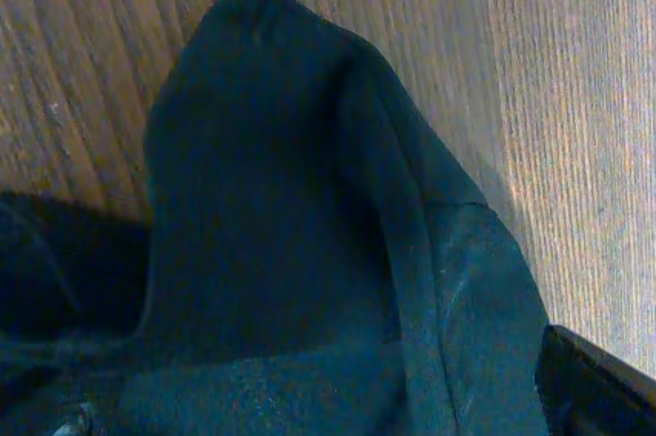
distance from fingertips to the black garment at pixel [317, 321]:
19 millimetres
